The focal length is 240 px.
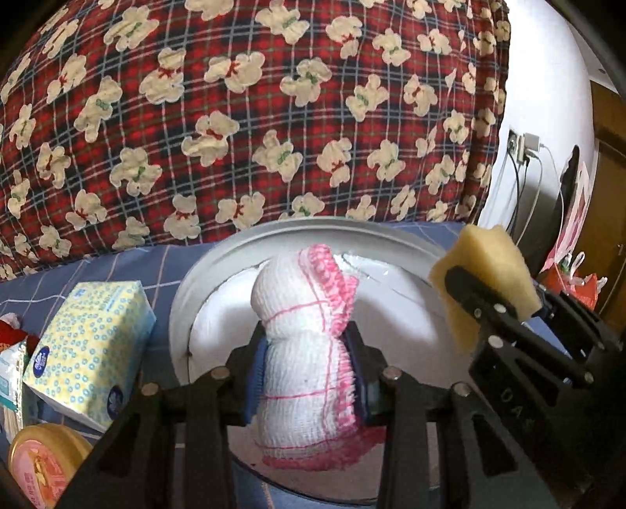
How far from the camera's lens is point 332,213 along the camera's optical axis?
1.317 ft

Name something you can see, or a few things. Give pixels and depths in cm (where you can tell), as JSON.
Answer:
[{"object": "round tin", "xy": [43, 462]}, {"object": "round metal basin", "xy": [196, 286], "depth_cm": 18.2}, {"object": "sponge", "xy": [485, 274], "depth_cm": 10.2}, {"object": "yellow tissue box", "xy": [90, 345]}]

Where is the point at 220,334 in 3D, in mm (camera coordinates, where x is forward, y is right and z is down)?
(192, -75, 58)

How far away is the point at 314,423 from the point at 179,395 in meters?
0.050

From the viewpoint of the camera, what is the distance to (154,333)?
0.633 feet

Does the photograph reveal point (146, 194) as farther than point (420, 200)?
No

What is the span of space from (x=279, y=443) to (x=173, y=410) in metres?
0.041

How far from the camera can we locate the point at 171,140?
0.770ft

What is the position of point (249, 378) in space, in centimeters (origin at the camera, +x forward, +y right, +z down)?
(7.8, -2.1, 4.0)

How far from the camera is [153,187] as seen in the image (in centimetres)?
26.2

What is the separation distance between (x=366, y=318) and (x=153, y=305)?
0.229 m

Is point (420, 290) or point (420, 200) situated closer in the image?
point (420, 290)

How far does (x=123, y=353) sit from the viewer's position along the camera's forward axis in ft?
0.449

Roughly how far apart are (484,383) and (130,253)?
407mm

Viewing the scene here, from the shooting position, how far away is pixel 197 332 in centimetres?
18.1

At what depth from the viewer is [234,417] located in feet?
0.210

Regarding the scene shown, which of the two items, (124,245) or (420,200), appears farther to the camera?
(420,200)

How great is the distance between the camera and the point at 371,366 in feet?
0.276
